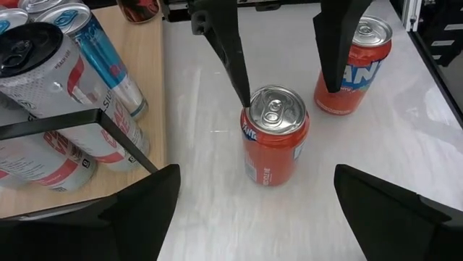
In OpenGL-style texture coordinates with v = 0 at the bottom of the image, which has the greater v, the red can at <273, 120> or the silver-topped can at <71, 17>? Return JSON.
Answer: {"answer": "the silver-topped can"}
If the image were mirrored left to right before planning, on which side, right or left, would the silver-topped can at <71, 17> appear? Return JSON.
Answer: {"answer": "right"}
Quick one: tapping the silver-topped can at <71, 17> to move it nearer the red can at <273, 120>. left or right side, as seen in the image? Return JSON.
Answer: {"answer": "left"}
